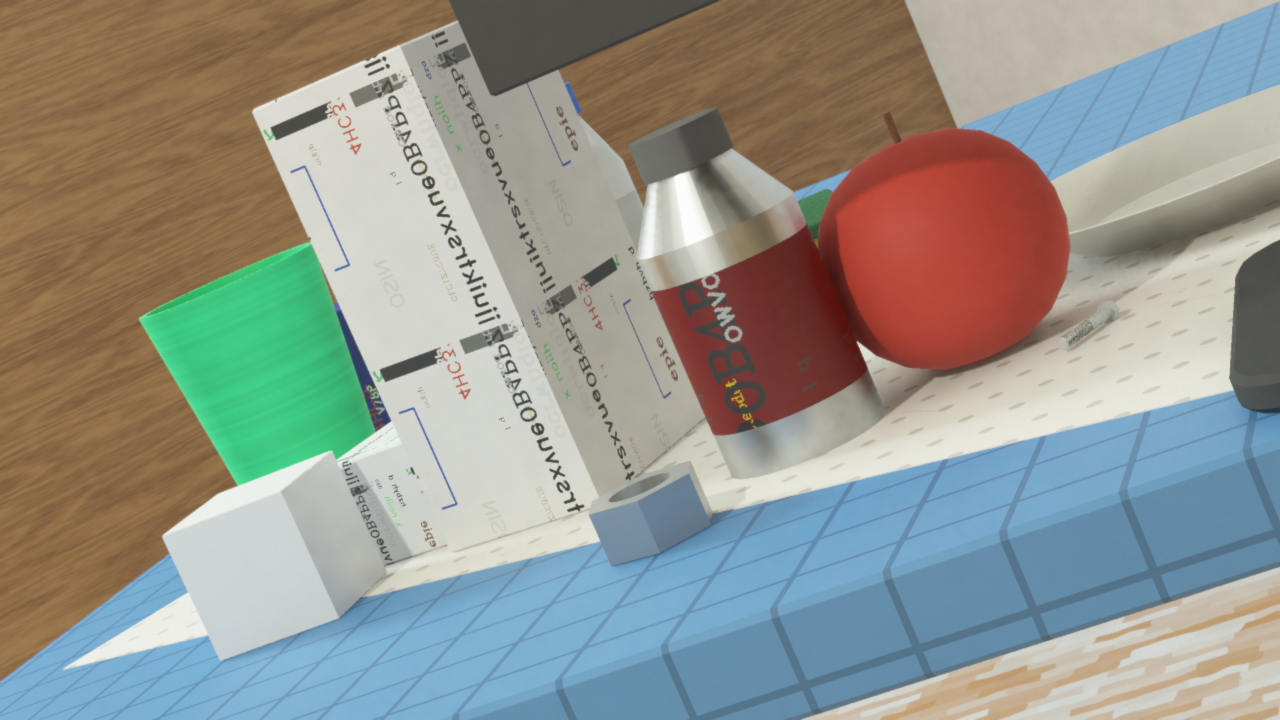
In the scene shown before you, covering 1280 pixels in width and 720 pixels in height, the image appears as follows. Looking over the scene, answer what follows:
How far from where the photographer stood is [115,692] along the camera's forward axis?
93.2 centimetres

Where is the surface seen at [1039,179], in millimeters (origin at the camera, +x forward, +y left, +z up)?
(836, -124, 56)

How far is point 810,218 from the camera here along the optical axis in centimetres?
114.0

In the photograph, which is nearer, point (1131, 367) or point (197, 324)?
point (1131, 367)

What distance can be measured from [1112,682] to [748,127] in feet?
7.719

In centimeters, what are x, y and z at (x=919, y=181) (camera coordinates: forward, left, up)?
(82.3, -8.6, 5.5)

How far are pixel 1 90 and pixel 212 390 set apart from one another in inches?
120.05

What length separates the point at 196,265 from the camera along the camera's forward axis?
13.527 feet

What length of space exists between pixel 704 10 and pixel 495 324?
406.5 cm

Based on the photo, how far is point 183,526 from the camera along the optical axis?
896 mm

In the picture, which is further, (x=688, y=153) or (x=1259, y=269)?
(x=688, y=153)

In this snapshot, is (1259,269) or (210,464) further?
(210,464)

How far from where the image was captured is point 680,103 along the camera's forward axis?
4818 millimetres

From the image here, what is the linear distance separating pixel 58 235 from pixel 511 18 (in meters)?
3.348

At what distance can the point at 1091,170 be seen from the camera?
1.029 metres

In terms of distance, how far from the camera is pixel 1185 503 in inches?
24.85

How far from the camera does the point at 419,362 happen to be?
2.940 feet
